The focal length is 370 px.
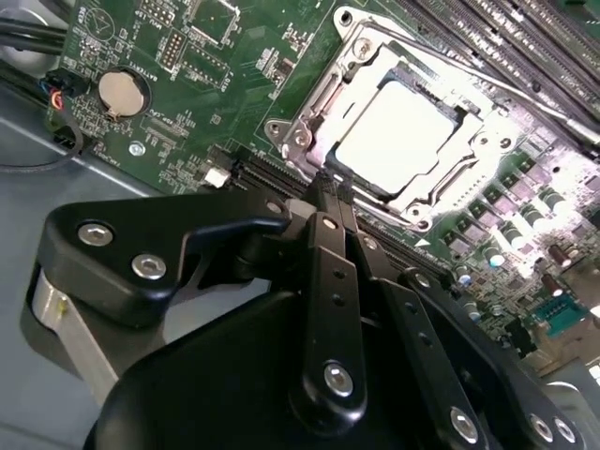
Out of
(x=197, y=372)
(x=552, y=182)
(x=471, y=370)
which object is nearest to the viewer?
(x=197, y=372)

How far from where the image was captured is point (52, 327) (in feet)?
0.248

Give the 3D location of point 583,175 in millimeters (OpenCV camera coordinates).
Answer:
(141, -23, 182)

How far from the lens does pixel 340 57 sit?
0.504ft

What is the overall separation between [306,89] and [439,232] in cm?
10.5

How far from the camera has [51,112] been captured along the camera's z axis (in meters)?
0.177

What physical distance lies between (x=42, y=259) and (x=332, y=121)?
0.411ft

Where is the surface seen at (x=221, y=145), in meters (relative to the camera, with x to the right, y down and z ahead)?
(-0.037, -0.038, 0.182)

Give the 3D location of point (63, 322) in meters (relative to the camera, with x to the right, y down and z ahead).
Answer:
(-0.047, 0.020, 0.073)

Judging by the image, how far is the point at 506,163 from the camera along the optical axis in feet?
0.591

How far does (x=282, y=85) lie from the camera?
0.165 meters

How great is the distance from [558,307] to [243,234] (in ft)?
0.703

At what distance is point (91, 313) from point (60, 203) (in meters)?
0.112

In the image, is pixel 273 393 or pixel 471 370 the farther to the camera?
pixel 471 370

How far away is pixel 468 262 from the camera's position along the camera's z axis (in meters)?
0.214

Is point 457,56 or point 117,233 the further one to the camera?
point 457,56

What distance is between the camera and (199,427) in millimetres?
53

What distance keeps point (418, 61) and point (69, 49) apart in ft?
0.495

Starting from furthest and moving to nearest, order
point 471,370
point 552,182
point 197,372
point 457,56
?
point 552,182 → point 457,56 → point 471,370 → point 197,372

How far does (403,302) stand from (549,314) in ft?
0.614

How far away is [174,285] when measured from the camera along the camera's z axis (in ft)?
0.237

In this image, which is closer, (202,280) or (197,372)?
(197,372)

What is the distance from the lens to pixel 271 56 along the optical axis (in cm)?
15.9
